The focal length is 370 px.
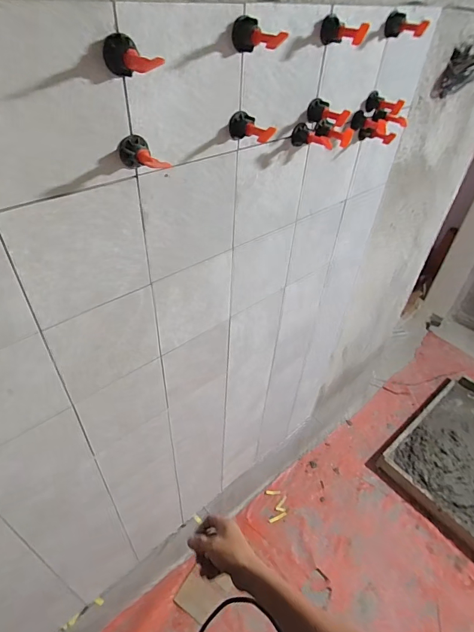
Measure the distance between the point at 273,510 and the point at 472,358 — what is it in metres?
1.800

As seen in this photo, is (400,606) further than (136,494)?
Yes

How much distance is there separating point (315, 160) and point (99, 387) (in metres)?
0.503

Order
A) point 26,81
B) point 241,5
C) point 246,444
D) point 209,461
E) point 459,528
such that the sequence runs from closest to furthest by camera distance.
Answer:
point 26,81 → point 241,5 → point 209,461 → point 246,444 → point 459,528

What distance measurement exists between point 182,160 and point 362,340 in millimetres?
1260

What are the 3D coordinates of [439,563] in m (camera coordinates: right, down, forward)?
(0.805, 0.983, 1.479)

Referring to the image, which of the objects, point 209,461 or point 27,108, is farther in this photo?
point 209,461

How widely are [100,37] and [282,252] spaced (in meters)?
0.446

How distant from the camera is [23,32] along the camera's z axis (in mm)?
286

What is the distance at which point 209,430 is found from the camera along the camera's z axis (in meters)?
0.895

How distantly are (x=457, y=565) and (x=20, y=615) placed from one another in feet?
5.059

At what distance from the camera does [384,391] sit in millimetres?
2120

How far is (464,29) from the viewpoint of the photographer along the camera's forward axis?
2.483ft

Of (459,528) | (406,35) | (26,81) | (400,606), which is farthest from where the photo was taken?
(459,528)

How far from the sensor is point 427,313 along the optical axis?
2.501 m

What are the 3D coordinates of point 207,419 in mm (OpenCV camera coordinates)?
(-69, 241, 865)

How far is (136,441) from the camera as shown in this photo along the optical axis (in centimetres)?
70.6

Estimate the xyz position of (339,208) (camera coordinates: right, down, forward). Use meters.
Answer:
(0.206, -0.216, 0.748)

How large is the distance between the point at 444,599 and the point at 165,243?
1687 millimetres

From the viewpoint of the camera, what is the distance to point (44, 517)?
27.01 inches

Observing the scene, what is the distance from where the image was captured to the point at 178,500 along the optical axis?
3.338ft

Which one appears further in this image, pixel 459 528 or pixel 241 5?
pixel 459 528

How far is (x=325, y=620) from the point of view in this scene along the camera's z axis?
1.507 feet
